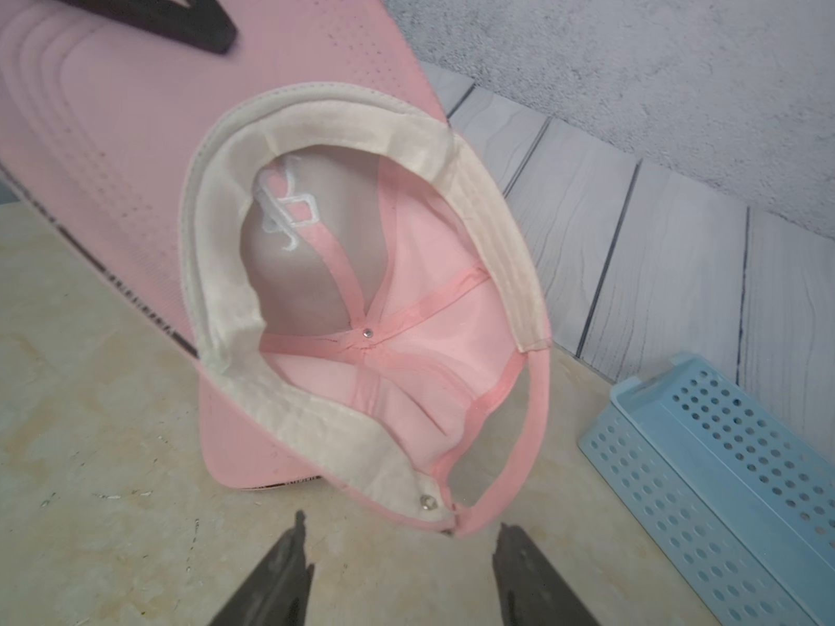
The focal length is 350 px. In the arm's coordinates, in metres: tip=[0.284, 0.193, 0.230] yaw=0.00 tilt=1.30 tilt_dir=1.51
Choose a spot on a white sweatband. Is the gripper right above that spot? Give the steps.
White sweatband: pixel (236, 303)
Where the gripper would land: below the picture
Offset right in the picture ~ -0.071 m
Offset up in the picture ~ 0.075 m
Picture right, in the arm's axes = (cos(yaw), sin(yaw)) = (cos(0.00), sin(0.00)) = (1.000, 0.000)
Picture up, in the arm's axes = (-sin(yaw), cos(yaw)) = (0.000, 1.000)
Move = offset right * picture right + offset up * picture up = -0.071 * (1.000, 0.000) + 0.075 * (0.000, 1.000) = (-0.071, 0.075) m
Target = tip + move = (0.284, 0.193) + (-0.071, 0.075) = (0.213, 0.268) m
Distance to move = sqrt((-0.071)**2 + 0.075**2) = 0.103 m
Lined up (within 0.02 m)? 0.103 >= 0.02, so no
